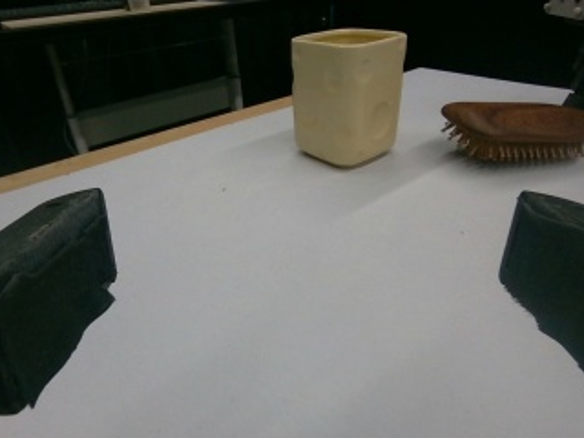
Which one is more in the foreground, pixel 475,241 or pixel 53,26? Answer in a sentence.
In the comparison between pixel 475,241 and pixel 53,26, the closer to the camera is pixel 475,241.
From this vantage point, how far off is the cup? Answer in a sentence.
As far as I can tell, the cup is 33.4 centimeters from the camera.
